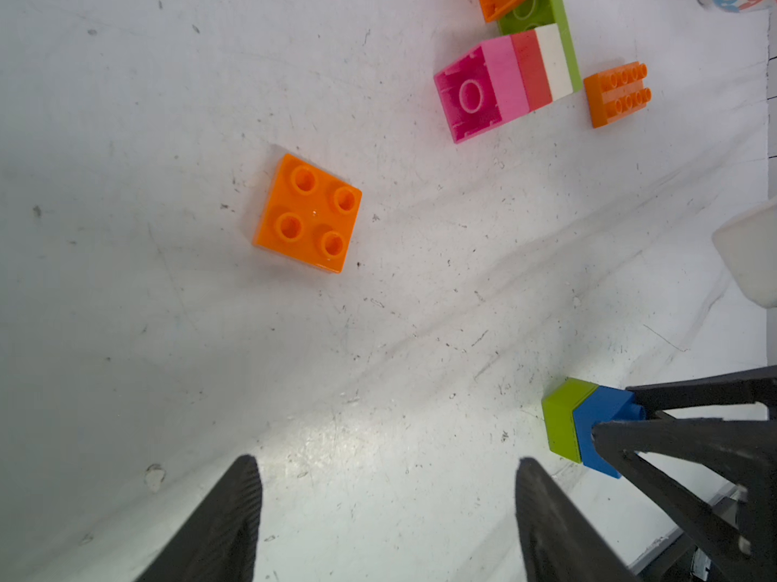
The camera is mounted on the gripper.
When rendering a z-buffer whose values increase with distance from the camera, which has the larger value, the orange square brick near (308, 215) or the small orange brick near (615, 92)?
the small orange brick
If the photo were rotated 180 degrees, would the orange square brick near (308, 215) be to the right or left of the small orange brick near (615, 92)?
right
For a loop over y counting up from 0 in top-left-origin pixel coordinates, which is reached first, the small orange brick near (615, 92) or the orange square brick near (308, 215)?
the small orange brick
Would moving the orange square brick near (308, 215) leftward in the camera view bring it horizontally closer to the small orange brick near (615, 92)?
no
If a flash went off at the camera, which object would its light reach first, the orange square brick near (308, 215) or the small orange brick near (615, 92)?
the orange square brick
